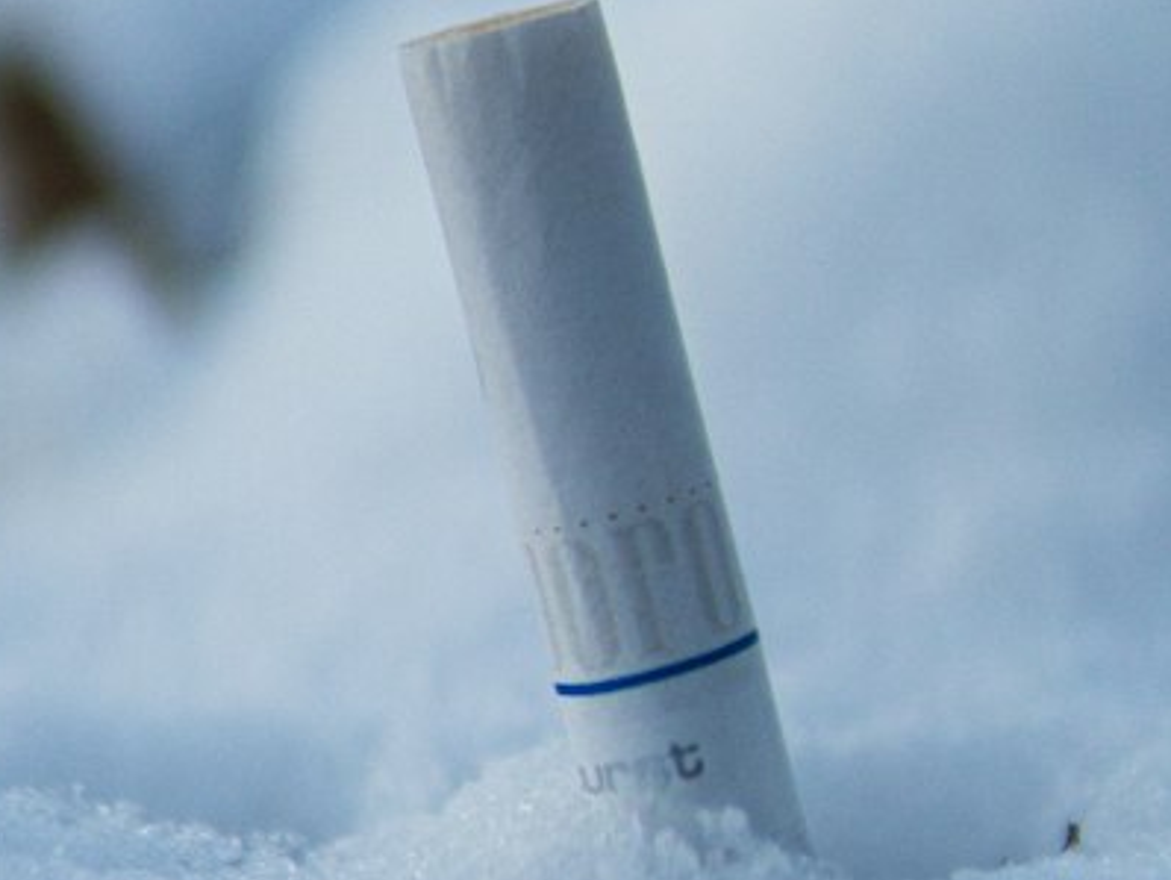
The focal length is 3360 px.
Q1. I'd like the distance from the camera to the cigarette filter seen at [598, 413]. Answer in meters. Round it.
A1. From the viewpoint of this photo, the cigarette filter seen at [598, 413] is 0.12 meters away.

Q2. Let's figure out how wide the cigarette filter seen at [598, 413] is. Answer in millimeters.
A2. To fit around the cigarette filter seen at [598, 413], the fingers should spread 7 millimeters.

